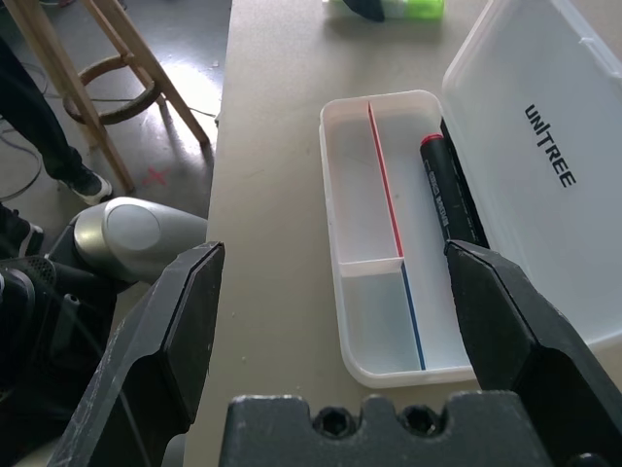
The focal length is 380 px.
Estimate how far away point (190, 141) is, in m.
1.306
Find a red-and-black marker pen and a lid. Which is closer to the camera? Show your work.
Red-and-black marker pen: pixel (452, 209), depth ≈ 22.0 cm
Lid: pixel (532, 83), depth ≈ 19.6 cm
Depths: 19.6 < 22.0
Answer: lid
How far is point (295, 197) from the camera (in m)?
0.261
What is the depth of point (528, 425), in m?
0.057
